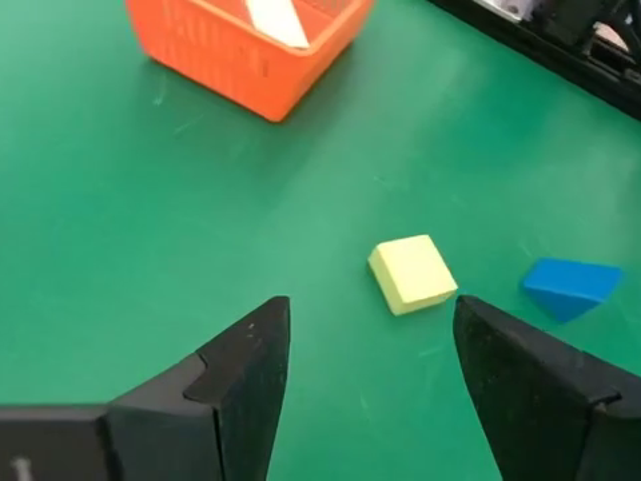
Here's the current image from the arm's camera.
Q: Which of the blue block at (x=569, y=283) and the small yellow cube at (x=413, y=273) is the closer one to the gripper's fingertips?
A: the small yellow cube
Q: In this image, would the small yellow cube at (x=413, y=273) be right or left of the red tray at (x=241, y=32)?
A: right
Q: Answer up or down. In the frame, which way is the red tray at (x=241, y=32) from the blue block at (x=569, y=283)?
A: up
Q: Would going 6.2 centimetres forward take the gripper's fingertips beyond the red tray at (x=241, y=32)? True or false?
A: false
